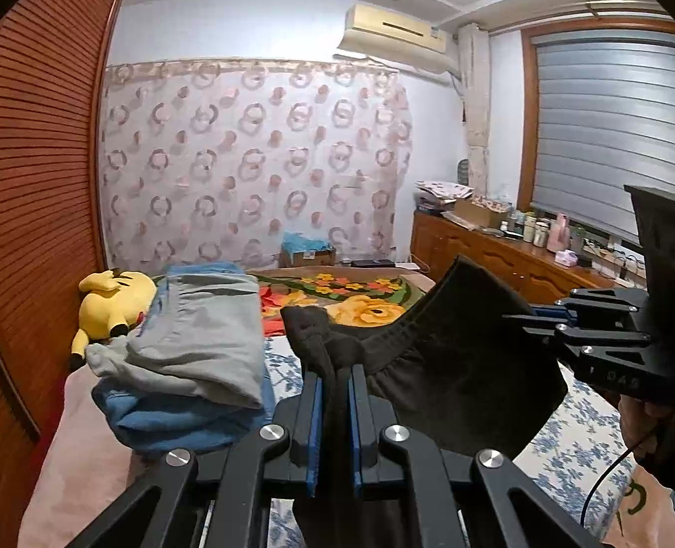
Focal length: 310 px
### How far would I have to move to get from the surface at (218, 226) to the surface at (258, 359) in a straight line? Answer in a sentence.
The actual distance between the surface at (218, 226) and the surface at (258, 359) is close to 1.84 metres.

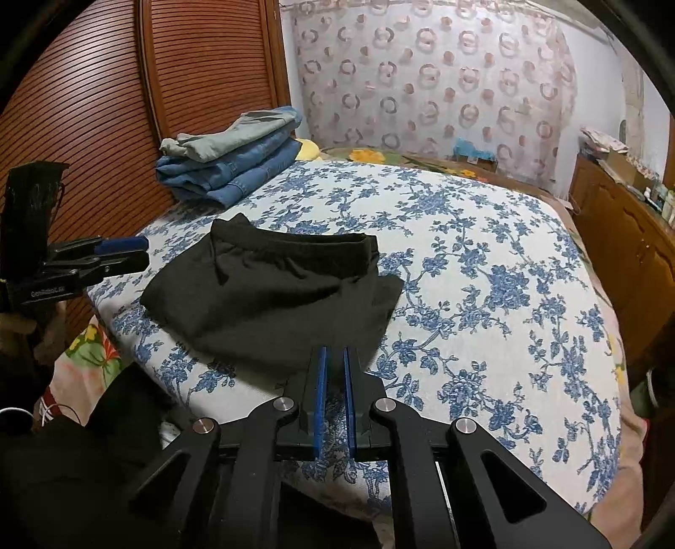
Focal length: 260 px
### How far would I have to move to get from the surface at (142, 243) to the surface at (251, 357) in a straight line? Answer in a sentence.
The actual distance between the surface at (142, 243) and the surface at (251, 357) is close to 0.15 metres.

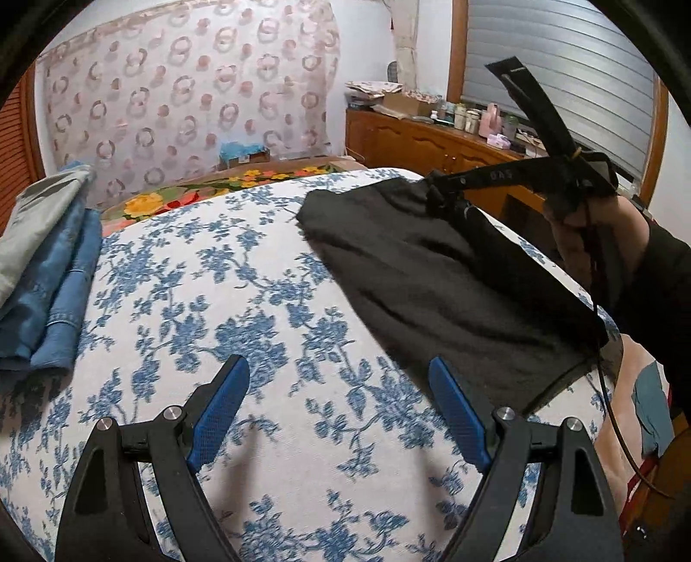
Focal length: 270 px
### How far would I have to move to get from the surface at (432, 153) to the surface at (411, 151) in a straight line? Answer in a sentence.
The actual distance between the surface at (432, 153) and the surface at (411, 151) is close to 0.16 metres.

